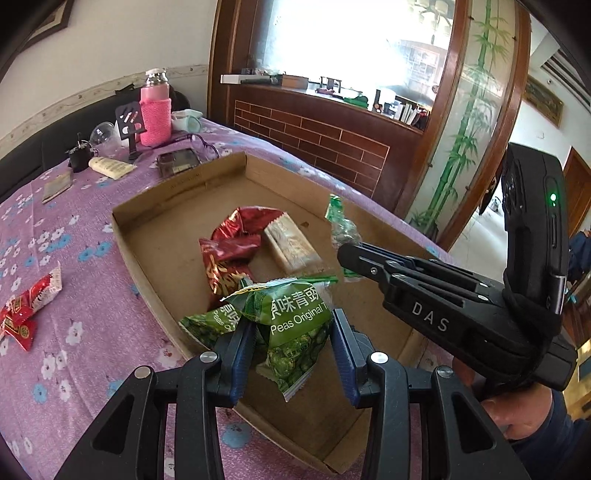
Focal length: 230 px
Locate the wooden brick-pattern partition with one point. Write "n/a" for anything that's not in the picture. <314, 140>
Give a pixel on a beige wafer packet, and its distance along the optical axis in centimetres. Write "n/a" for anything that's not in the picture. <292, 247>, 21 cm
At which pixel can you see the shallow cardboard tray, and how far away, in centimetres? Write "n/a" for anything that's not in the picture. <177, 192>, 25 cm
